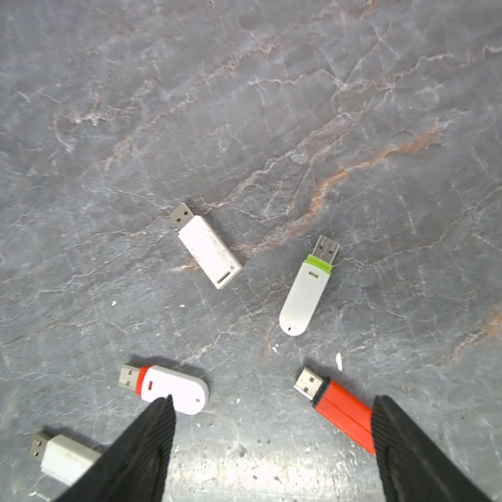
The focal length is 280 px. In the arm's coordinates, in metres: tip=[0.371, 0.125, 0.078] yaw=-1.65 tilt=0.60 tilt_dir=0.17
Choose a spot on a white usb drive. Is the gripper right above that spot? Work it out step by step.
White usb drive: at (305, 293)
Going straight down, the gripper lands at: (295, 359)
Gap right in the picture: about 0.006 m
Gap up in the picture: about 0.035 m
Picture right, in the arm's axes = (cos(yaw), sin(yaw)) = (cos(-1.65), sin(-1.65)) = (-0.079, -0.997)
Picture up, in the arm's axes = (-sin(yaw), cos(yaw)) = (0.997, -0.079)
Move = gap right * picture right + gap up * picture up = 0.006 * (-0.079, -0.997) + 0.035 * (0.997, -0.079) = (0.034, -0.009) m
Target = tip + move = (0.371, 0.125) + (0.034, -0.009) = (0.405, 0.116) m
Length of the move = sqrt(0.034^2 + (-0.009)^2) = 0.035 m
Lined up (within 0.02 m)? 0.035 >= 0.02, so no
